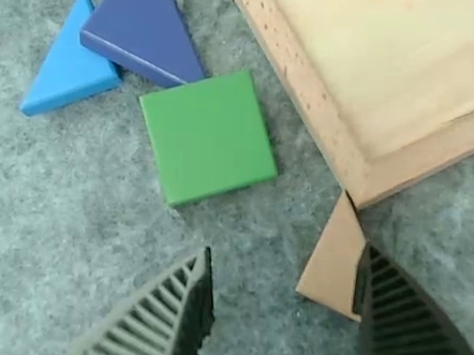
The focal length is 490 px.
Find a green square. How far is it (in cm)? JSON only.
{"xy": [208, 137], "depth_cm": 13.1}
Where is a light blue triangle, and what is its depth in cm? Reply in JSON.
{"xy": [65, 63], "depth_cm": 14.8}
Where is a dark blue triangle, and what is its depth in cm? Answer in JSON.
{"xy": [142, 26], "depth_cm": 14.5}
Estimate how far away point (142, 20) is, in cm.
14.5
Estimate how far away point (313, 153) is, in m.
0.147
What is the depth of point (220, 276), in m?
0.141
